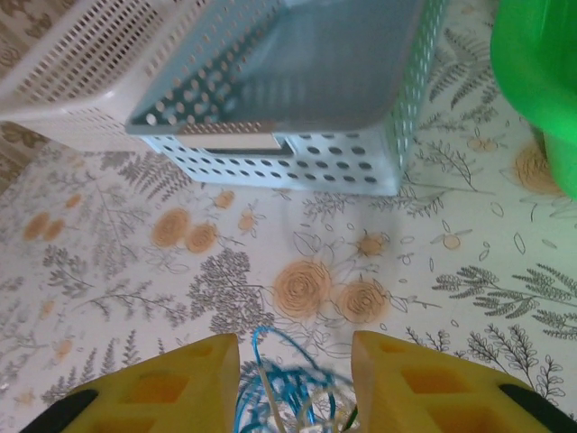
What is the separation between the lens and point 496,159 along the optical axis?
0.23m

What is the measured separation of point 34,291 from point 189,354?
0.36 meters

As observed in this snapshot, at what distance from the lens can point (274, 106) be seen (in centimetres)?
34.6

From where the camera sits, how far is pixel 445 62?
0.954 feet

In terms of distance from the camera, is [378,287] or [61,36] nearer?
[378,287]

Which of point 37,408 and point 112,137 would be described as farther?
point 112,137

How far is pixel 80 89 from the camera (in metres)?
0.47

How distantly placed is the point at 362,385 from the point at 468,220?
6.43 inches

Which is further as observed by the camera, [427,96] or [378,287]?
[427,96]

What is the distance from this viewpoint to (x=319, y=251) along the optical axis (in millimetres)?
243

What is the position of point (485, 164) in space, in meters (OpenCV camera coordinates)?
(0.127, -0.034, 0.228)

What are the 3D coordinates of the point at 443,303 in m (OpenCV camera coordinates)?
(0.084, 0.048, 0.194)

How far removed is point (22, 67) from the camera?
419mm

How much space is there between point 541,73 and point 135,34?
556 millimetres

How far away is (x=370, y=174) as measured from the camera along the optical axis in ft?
0.73

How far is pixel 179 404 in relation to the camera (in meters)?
0.06

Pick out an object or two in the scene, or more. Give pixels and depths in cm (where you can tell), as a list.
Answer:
- blue basket (298, 158): 23.3 cm
- cables (288, 395)

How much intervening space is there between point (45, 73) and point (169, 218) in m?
0.29
